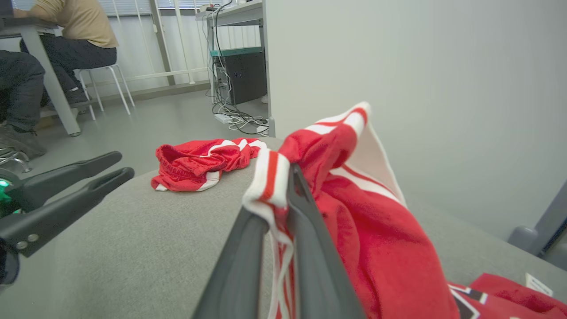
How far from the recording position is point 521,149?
1.333 ft

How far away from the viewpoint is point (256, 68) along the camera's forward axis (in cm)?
205.1

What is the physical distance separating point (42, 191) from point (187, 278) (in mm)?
163

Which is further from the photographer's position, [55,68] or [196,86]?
[196,86]

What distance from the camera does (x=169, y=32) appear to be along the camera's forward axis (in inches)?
93.27

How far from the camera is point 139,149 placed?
4.580ft

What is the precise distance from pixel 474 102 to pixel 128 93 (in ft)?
9.723

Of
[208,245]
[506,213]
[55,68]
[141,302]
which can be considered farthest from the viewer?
[55,68]

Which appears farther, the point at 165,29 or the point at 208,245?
the point at 165,29

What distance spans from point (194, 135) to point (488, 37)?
5.031ft

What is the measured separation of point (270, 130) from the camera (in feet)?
3.732

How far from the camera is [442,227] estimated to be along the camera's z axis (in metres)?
0.303

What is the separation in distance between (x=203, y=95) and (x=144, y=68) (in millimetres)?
771

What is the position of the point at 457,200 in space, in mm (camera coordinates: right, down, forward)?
(444, 110, 533)

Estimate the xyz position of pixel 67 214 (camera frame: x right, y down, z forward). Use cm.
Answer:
(-14.5, 3.9, 14.1)

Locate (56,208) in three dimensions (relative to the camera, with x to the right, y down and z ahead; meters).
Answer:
(-0.147, 0.034, 0.135)

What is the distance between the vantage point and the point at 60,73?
6.039 ft

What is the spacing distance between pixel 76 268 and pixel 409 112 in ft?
2.369

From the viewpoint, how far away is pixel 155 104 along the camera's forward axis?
236.7 centimetres

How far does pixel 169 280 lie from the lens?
247mm

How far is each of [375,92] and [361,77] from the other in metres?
0.063

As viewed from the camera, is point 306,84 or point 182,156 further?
point 306,84

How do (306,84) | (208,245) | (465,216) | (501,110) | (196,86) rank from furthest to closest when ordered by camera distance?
1. (196,86)
2. (306,84)
3. (465,216)
4. (501,110)
5. (208,245)
